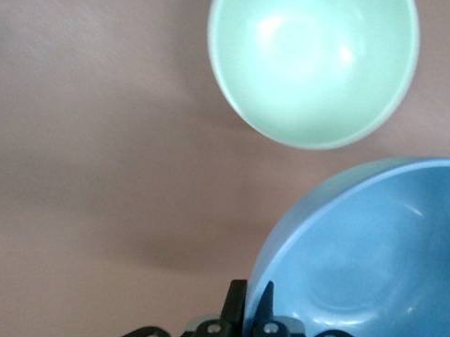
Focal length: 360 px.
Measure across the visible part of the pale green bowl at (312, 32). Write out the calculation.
Physical size ≈ 13.5 cm
Edges: (209, 51), (418, 51)
Apparent size = 418 - 209 = 209 px
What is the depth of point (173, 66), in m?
0.266
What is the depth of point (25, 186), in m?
0.268
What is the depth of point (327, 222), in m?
0.174
